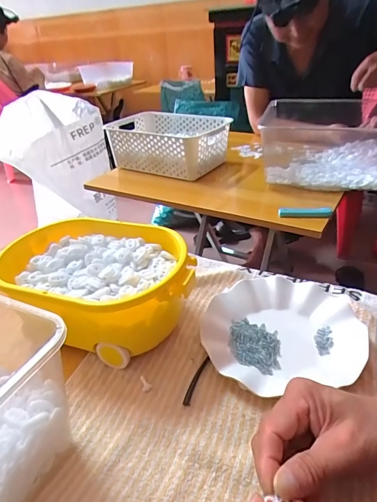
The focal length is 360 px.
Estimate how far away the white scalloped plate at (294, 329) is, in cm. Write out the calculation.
Edges: (200, 336), (369, 336)
Physical size ≈ 20.4 cm
Size in pixels = 369 - 200 = 169 px
Depth = focal length * physical size / size in pixels = 360 * 20.4 / 169 = 43.5 cm
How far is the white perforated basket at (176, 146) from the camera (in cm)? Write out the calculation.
Edges: (108, 141), (227, 151)
Physical size ≈ 32.3 cm
Size in pixels = sqrt((227 - 108)^2 + (151 - 141)^2) = 119 px
Depth = focal length * physical size / size in pixels = 360 * 32.3 / 119 = 97.7 cm
